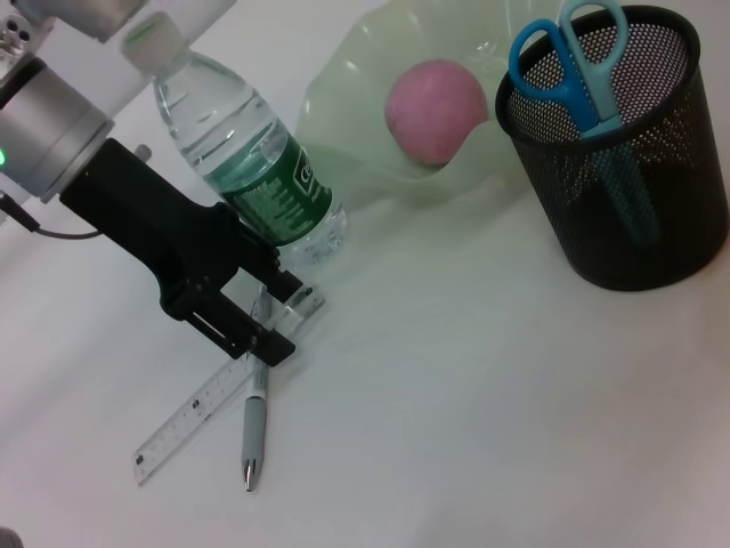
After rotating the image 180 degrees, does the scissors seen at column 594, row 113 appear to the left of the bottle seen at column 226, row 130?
yes
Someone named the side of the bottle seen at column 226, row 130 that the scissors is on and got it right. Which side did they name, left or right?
right
